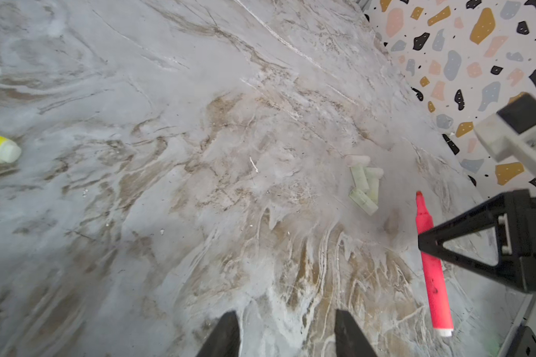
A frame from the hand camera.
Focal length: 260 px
To line up sideways with the pink-red pen near <442, 320>, should the gripper move to the left or to the right? Right.
The gripper should steer clear of the frosted pen cap near <8, 152>. Does that mean moving down or up in the image? Down.
To get to the frosted pen cap near <8, 152>, must the pink-red pen near <442, 320> move right or left in the picture? Left.
Relative to where the frosted pen cap near <8, 152> is in the frame, is the pink-red pen near <442, 320> up or down? Down.
